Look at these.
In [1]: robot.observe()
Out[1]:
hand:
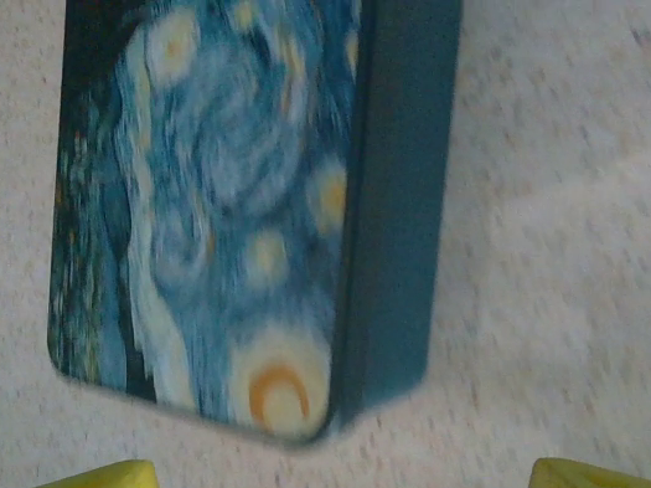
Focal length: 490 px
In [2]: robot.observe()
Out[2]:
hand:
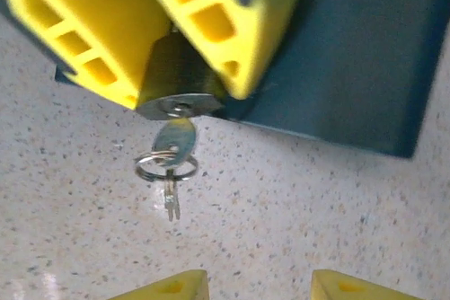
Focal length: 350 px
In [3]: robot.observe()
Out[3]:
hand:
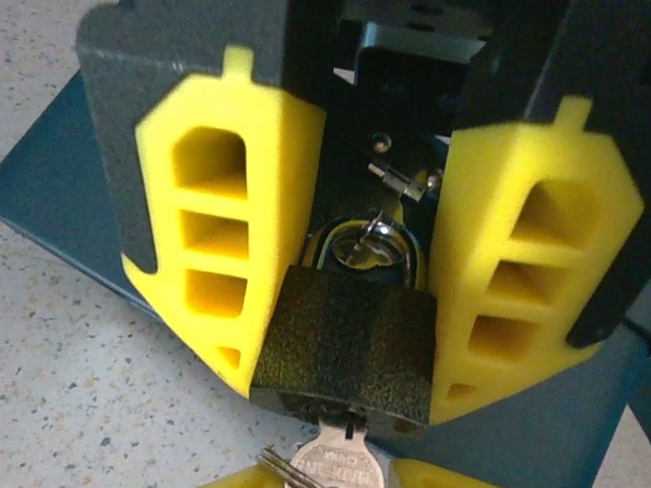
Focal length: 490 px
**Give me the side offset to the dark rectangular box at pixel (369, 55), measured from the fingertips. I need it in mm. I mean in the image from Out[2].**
Right by 37 millimeters.

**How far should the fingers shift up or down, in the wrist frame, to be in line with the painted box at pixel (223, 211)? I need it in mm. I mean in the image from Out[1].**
Up by 34 millimeters.

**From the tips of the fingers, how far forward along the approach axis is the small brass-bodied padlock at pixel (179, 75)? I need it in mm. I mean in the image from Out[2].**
~42 millimeters.

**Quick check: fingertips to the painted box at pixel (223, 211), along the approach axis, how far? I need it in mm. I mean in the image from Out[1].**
~68 millimeters.

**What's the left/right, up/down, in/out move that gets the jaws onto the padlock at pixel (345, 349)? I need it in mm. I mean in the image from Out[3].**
Right by 0 millimeters, up by 29 millimeters and forward by 1 millimeter.

